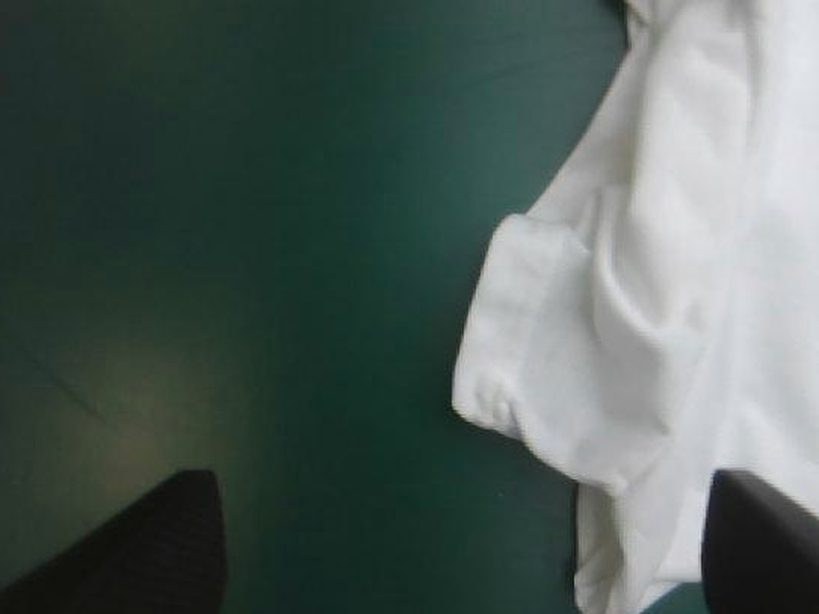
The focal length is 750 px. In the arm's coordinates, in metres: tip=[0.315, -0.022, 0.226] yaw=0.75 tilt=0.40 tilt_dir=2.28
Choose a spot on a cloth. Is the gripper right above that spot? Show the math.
Cloth: pixel (775, 371)
Where the gripper would land: (461, 430)
Gap right in the image ≈ 0.103 m
Gap up in the image ≈ 0.019 m
Image right, in the arm's axes = (cos(yaw), sin(yaw)) = (cos(0.75), sin(0.75)) = (0.732, 0.682)
Image up, in the arm's axes = (-sin(yaw), cos(yaw)) = (-0.682, 0.732)
Move = gap right × image right + gap up × image up = 0.103 × (0.732, 0.682) + 0.019 × (-0.682, 0.732) = (0.062, 0.084) m
Goal = tip + move = (0.315, -0.022) + (0.062, 0.084) = (0.377, 0.062) m
Distance to move = √(0.062² + 0.084²) = 0.104 m
Lined up (within 0.02 m)? 0.104 ≥ 0.02, so no
